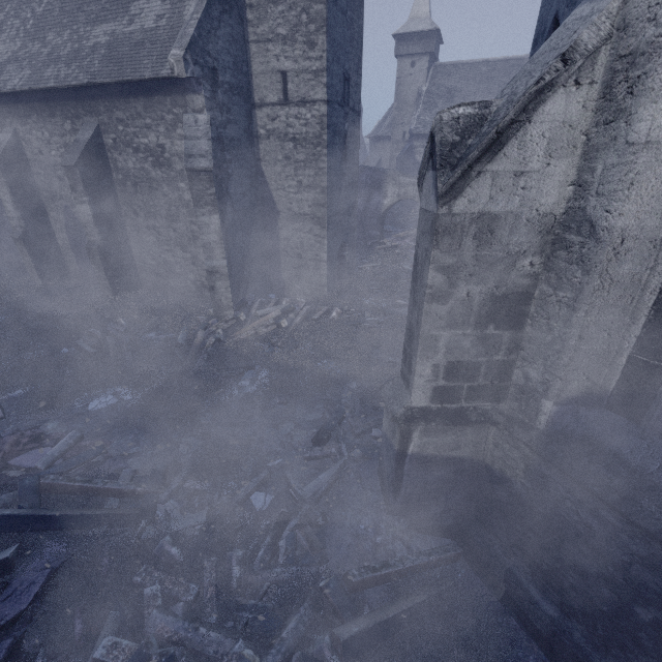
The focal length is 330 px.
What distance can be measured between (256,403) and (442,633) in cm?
514

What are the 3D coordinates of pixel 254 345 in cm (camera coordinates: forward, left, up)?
(942, 216, -43)

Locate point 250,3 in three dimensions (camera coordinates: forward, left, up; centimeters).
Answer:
(953, 231, 943)

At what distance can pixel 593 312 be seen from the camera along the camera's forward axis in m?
2.92

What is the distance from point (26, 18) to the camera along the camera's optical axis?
1125cm

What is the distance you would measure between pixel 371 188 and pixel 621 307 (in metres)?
17.9

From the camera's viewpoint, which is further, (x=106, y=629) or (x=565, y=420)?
(x=106, y=629)

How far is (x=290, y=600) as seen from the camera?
4.05 m

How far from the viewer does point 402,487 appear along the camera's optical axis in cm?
452

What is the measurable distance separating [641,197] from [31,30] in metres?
17.6

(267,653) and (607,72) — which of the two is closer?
(607,72)

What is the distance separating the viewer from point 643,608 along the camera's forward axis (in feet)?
9.75

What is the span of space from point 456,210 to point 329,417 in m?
5.09

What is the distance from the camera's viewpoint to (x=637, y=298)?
2832mm

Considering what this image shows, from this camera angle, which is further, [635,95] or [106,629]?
[106,629]

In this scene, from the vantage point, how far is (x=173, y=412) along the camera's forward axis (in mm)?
6980

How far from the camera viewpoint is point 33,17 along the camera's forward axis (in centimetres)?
1112

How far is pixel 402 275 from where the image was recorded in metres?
15.4

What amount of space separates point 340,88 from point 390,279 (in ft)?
23.9

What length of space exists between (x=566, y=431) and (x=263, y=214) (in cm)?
1143

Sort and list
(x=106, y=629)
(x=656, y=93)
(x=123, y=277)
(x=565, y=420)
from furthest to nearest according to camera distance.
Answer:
(x=123, y=277) > (x=106, y=629) > (x=565, y=420) > (x=656, y=93)

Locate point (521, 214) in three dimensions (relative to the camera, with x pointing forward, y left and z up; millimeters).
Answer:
(2943, -1697, 1035)

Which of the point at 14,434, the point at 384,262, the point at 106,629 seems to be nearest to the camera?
the point at 106,629
